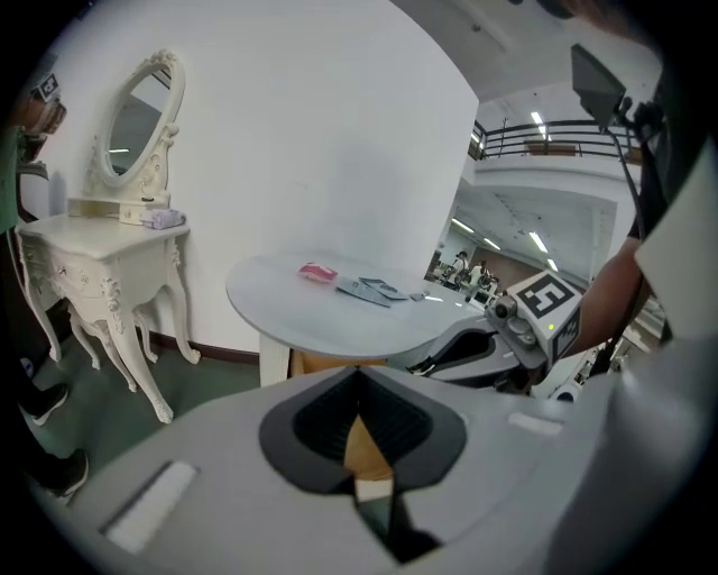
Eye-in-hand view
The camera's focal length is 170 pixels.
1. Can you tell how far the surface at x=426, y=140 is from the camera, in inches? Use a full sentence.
The depth of the surface at x=426, y=140 is 25.8 in.
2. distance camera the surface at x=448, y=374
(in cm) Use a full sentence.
In this image, the depth of the surface at x=448, y=374 is roughly 15.4 cm.
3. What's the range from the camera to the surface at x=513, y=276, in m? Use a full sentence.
The surface at x=513, y=276 lies at roughly 4.952 m from the camera.
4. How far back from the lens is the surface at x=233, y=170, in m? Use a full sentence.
The distance between the lens and the surface at x=233, y=170 is 0.506 m.
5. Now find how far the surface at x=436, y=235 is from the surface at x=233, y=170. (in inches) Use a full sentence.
The vector from the surface at x=233, y=170 to the surface at x=436, y=235 has a length of 40.9 in.
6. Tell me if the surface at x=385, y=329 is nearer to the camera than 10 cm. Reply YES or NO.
NO.
